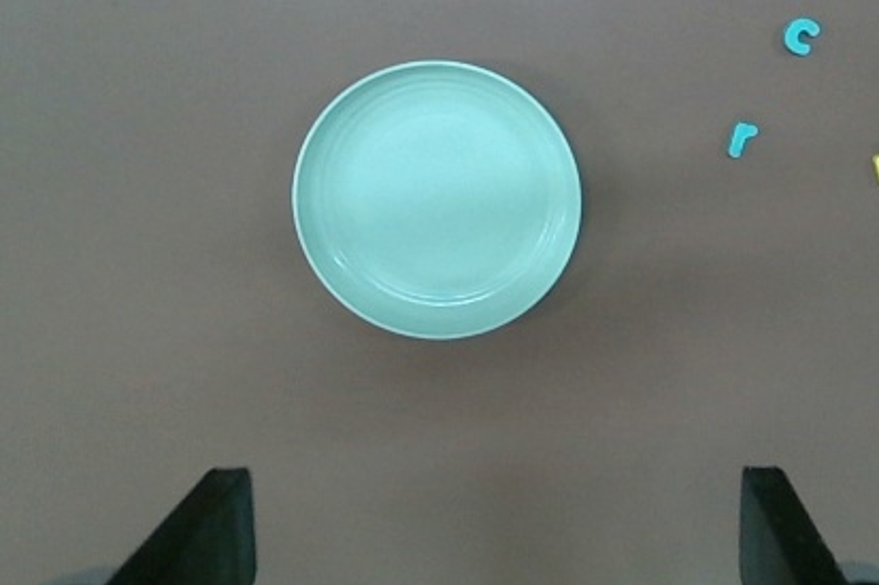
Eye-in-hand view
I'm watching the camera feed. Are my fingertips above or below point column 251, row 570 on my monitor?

Above.

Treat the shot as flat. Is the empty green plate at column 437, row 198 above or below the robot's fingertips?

Above.

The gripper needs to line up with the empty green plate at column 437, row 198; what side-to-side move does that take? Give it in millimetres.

Left 72 mm.

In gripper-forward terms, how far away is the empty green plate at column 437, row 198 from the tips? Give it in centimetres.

42.6 cm.

